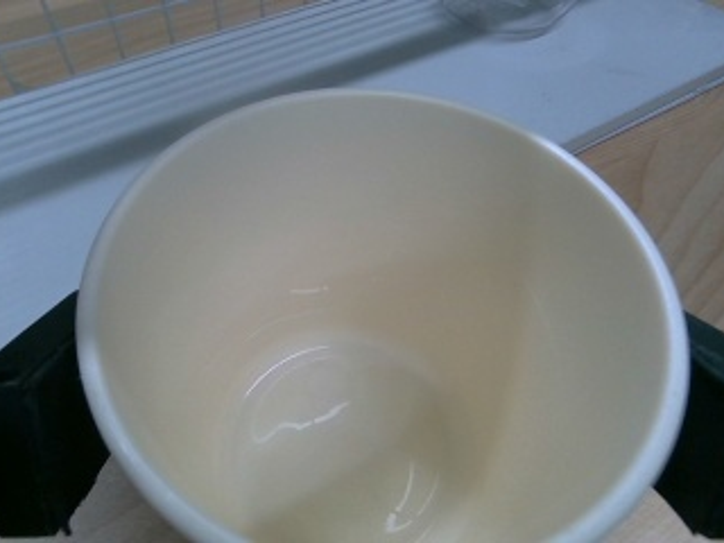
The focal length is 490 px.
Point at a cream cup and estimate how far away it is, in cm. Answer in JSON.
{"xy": [369, 340], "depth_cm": 12.5}
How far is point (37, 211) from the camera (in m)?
0.17
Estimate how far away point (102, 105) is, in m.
0.21
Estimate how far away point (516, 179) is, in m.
0.09
